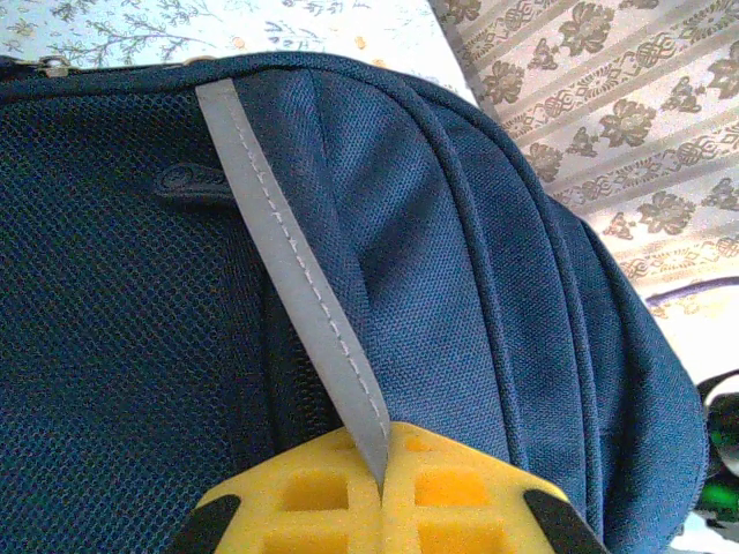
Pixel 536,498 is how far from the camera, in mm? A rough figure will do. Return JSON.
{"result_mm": 62}
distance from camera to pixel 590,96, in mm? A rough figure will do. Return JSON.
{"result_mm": 637}
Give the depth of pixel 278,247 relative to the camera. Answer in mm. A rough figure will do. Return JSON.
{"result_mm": 84}
